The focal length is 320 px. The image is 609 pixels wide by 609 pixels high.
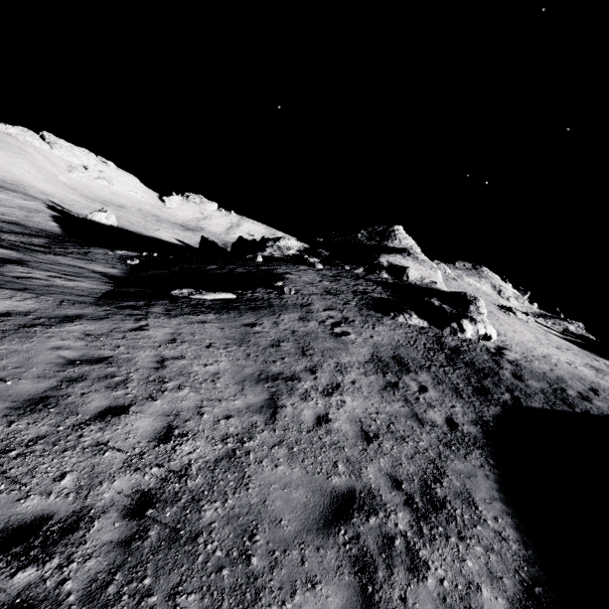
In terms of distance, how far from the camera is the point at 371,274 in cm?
3151

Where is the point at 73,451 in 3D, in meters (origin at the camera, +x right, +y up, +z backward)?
(-3.31, -2.11, -4.52)

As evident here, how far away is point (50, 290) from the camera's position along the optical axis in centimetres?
1048

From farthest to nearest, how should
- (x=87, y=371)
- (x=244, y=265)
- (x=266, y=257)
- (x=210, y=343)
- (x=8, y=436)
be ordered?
(x=266, y=257) → (x=244, y=265) → (x=210, y=343) → (x=87, y=371) → (x=8, y=436)

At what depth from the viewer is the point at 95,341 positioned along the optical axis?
774cm

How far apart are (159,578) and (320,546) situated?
1903mm

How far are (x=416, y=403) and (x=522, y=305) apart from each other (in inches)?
1988

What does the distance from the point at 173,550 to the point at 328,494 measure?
7.69 feet

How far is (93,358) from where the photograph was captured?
275 inches

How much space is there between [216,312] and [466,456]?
9836 mm

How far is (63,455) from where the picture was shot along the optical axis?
4.41 m

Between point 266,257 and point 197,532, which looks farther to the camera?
point 266,257

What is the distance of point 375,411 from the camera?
8236 millimetres

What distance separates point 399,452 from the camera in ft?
22.2

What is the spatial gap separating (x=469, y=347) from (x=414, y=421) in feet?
35.3

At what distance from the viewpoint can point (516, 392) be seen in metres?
12.5

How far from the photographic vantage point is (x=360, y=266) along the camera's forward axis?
3307cm

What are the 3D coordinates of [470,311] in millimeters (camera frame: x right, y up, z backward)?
(12235, -546, -23531)

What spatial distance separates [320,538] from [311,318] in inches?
441

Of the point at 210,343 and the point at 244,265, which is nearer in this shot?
the point at 210,343

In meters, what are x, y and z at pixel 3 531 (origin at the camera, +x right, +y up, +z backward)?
(-3.22, -2.43, -3.38)

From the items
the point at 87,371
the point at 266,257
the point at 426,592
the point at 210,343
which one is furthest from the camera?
the point at 266,257

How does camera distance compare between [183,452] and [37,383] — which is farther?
[37,383]
